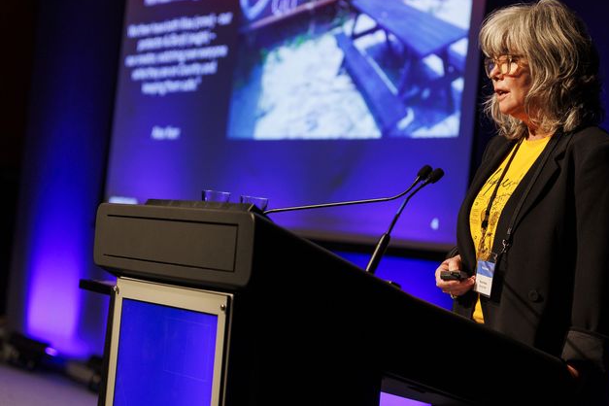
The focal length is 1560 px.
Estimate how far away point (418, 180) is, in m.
3.02
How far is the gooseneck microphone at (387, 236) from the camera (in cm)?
304.7
